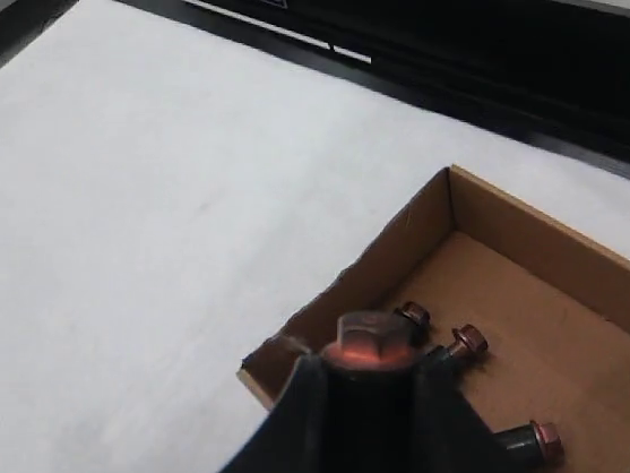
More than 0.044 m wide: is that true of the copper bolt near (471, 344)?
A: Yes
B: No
B
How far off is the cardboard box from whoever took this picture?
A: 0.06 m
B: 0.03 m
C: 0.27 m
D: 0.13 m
C
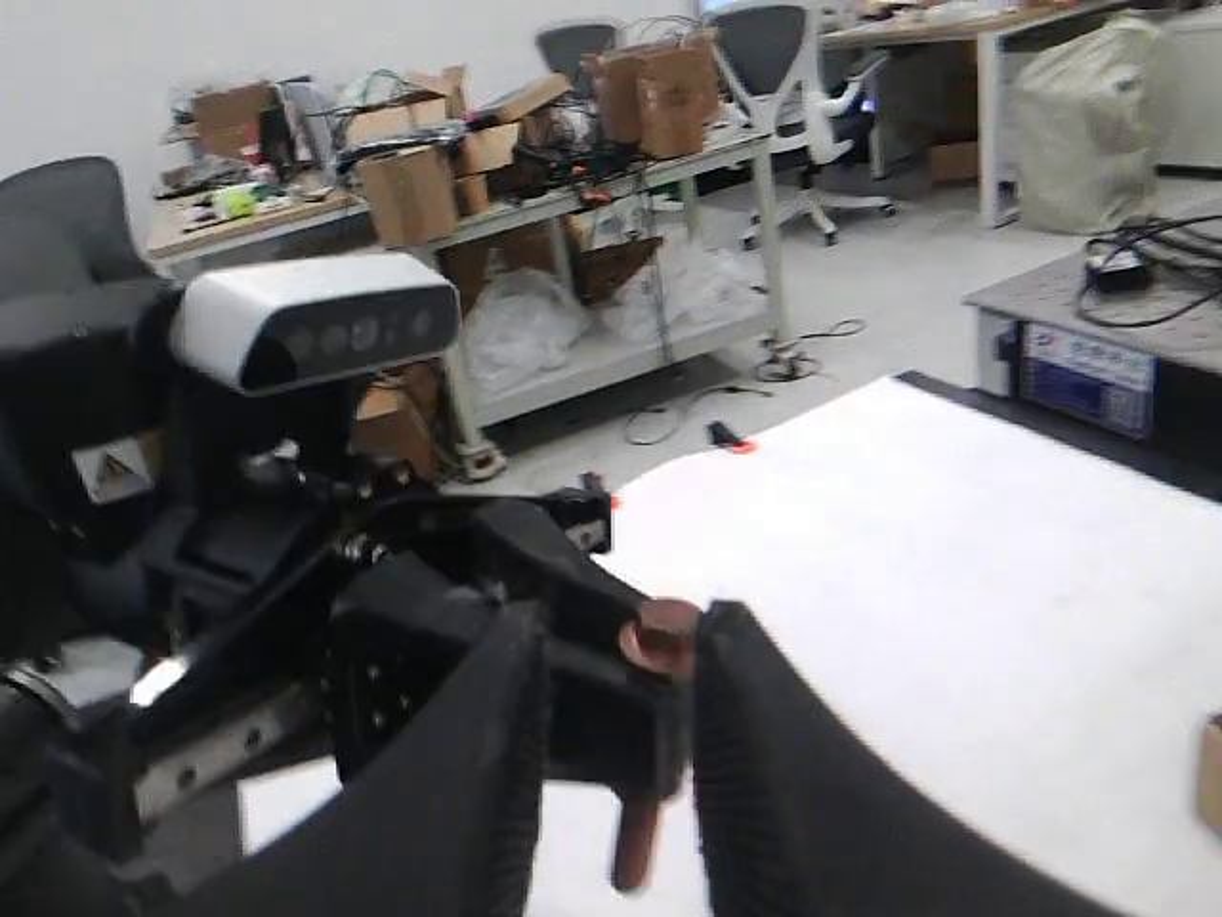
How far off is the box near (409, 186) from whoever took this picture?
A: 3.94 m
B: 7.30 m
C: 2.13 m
C
